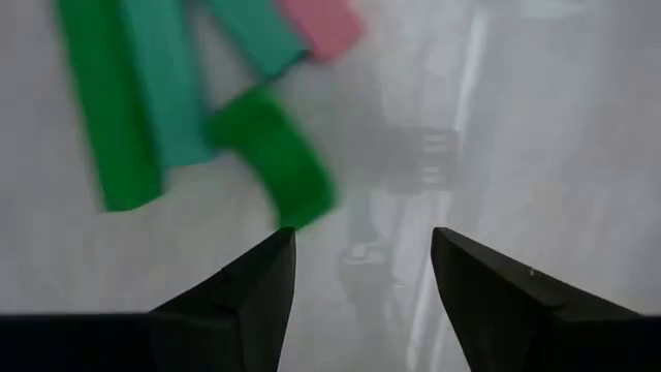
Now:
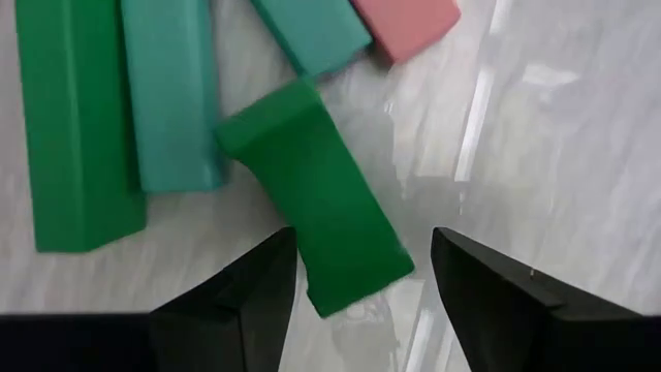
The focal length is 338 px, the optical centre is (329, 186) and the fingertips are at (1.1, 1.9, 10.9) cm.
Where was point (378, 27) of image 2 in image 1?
[310, 34]
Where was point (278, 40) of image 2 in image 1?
[240, 46]
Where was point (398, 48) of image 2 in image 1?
[326, 49]
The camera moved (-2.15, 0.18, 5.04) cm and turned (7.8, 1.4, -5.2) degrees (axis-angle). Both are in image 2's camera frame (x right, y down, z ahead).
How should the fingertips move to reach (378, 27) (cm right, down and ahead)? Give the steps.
Same point in image 1: (310, 34)
Lens distortion: small
With the camera's turn undone = (310, 34) rotated by (-7.8, -1.4, 5.2) degrees = (314, 85)
Parallax in x = 314 - 378 = -64 px
Pixels from centre = 314 - 329 = -15 px
Depth = (focal length * move right - pixels from centre * move ahead) / parallax = (338 * (-2.15) - (-15) * 5.04) / (-64) = (-726.7 - (-75.6)) / (-64) = -651.1 / (-64) = 10.2 cm
Right of the camera = (x - centre x) * depth / focal length = (378 - 329) * 10.2 / 338 = 1.5 cm
Down from the camera = (y - centre y) * depth / focal length = (27 - 186) * 10.2 / 338 = -4.8 cm
From the fingertips = (right, down, depth) - fingertips = (1.5, -4.8, 10.2) - (1.1, 1.9, 10.9) = (0.4, -6.7, -0.7) cm
Would the fingertips close on that exact spot? no
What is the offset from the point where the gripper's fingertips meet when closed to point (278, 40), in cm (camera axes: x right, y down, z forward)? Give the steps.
Same point in image 1: (240, 46)
Lens distortion: small
With the camera's turn undone = (240, 46) rotated by (-7.8, -1.4, 5.2) degrees = (246, 89)
Parallax in y = 89 - 40 = 49 px
Pixels from centre = 89 - 186 = -97 px
Depth = (focal length * move down - pixels from centre * move ahead) / parallax = (338 * 0.18 - (-97) * 5.04) / 49 = (60.84 - (-488.88)) / 49 = 549.72 / 49 = 11.2 cm
Right of the camera = (x - centre x) * depth / focal length = (278 - 329) * 11.2 / 338 = -1.7 cm
Down from the camera = (y - centre y) * depth / focal length = (40 - 186) * 11.2 / 338 = -4.8 cm
From the fingertips = (right, down, depth) - fingertips = (-1.7, -4.8, 11.2) - (1.1, 1.9, 10.9) = (-2.8, -6.7, 0.3) cm
Would the fingertips close on that exact spot? no
